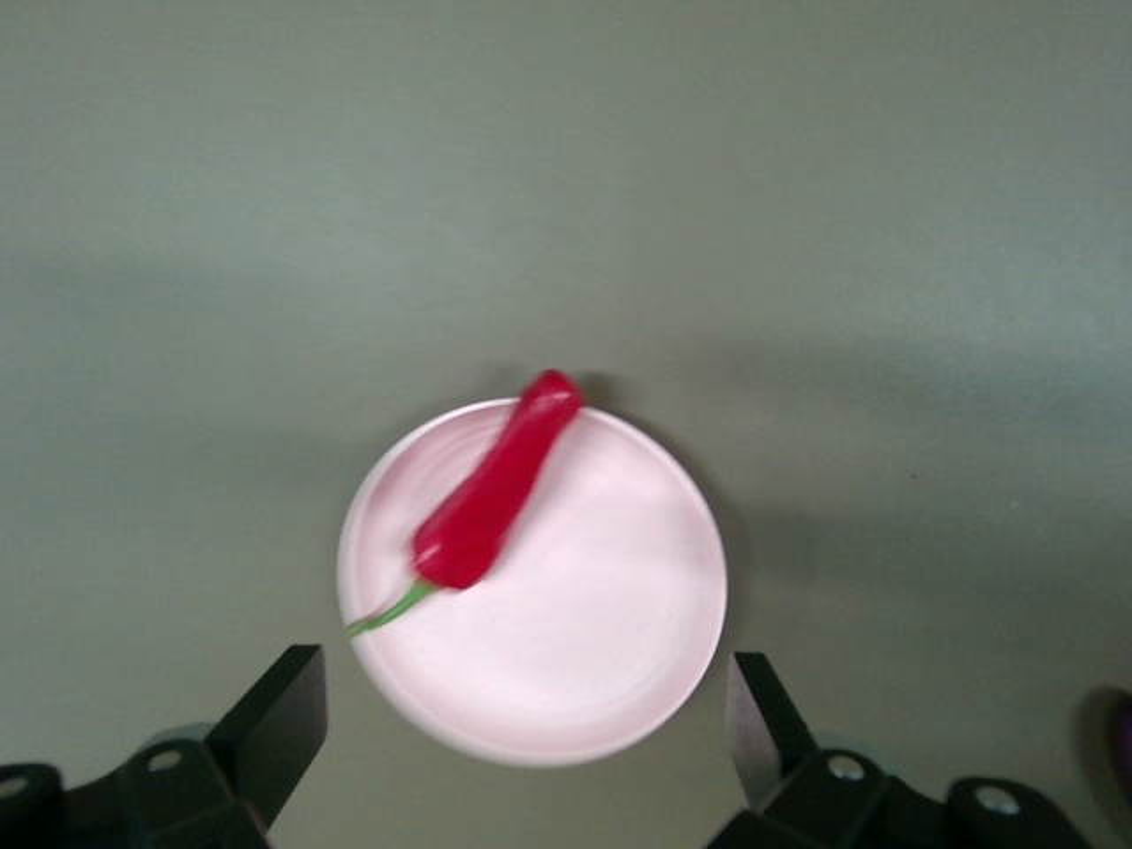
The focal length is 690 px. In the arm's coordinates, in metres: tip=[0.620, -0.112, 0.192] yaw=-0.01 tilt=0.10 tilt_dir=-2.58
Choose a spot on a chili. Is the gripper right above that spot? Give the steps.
Chili: pixel (497, 487)
Where the gripper would land: (584, 498)
Gap right in the picture: about -0.038 m
Gap up in the picture: about 0.014 m
Picture right, in the arm's axes = (cos(yaw), sin(yaw)) = (cos(-0.01), sin(-0.01)) = (1.000, -0.010)
Picture up, in the arm's axes = (-sin(yaw), cos(yaw)) = (0.010, 1.000)
Move = gap right * picture right + gap up * picture up = -0.038 * (1.000, -0.010) + 0.014 * (0.010, 1.000) = (-0.038, 0.014) m
Target = tip + move = (0.620, -0.112) + (-0.038, 0.014) = (0.582, -0.098) m
Length of the move = sqrt((-0.038)^2 + 0.014^2) = 0.040 m
Lined up (within 0.02 m)? 0.040 >= 0.02, so no
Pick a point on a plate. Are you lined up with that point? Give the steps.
Plate: pixel (600, 653)
Where the gripper would land: (584, 498)
Gap right in the picture: about 0.007 m
Gap up in the picture: about -0.087 m
Picture right, in the arm's axes = (cos(yaw), sin(yaw)) = (cos(-0.01), sin(-0.01)) = (1.000, -0.010)
Picture up, in the arm's axes = (-sin(yaw), cos(yaw)) = (0.010, 1.000)
Move = gap right * picture right + gap up * picture up = 0.007 * (1.000, -0.010) + (-0.087) * (0.010, 1.000) = (0.006, -0.087) m
Target = tip + move = (0.620, -0.112) + (0.006, -0.087) = (0.626, -0.199) m
Length of the move = sqrt(0.006^2 + (-0.087)^2) = 0.087 m
Lined up (within 0.02 m)? 0.087 >= 0.02, so no
